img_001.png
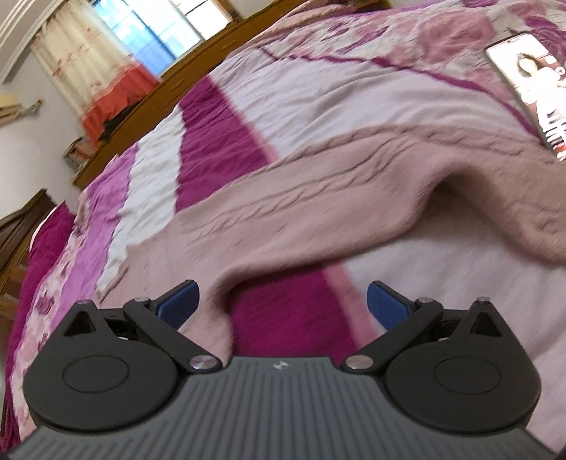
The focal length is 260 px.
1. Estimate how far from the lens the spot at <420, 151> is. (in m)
0.160
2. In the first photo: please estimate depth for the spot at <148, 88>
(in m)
2.099
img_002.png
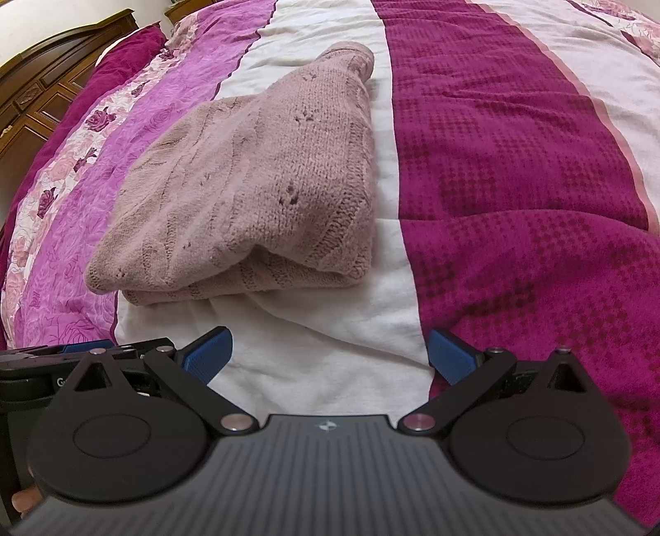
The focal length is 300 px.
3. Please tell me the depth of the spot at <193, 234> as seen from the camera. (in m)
0.171
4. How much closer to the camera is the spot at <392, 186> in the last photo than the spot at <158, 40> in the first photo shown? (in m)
1.962
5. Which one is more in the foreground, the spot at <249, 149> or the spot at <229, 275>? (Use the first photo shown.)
spot at <229, 275>
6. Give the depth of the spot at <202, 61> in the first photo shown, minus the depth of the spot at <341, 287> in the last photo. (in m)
1.824
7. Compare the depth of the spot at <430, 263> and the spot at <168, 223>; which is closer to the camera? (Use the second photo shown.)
spot at <430, 263>
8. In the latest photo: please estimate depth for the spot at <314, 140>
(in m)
0.148
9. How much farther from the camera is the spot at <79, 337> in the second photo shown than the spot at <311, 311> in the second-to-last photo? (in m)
0.078
